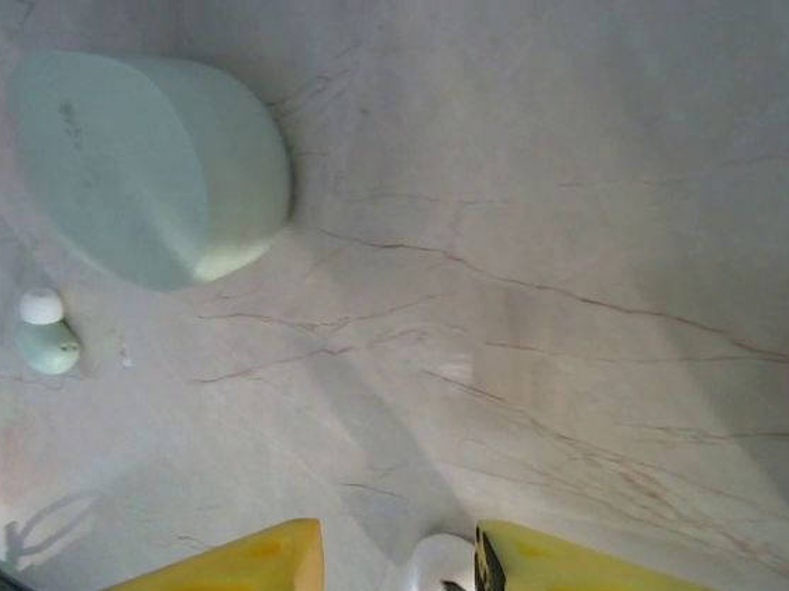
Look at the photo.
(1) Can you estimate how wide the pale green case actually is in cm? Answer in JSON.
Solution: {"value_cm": 4}
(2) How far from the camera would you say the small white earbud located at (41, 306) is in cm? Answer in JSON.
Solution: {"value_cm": 17}
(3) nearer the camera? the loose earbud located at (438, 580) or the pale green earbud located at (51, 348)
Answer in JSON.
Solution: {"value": "loose earbud"}
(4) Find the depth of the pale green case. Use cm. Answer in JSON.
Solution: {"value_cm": 9}
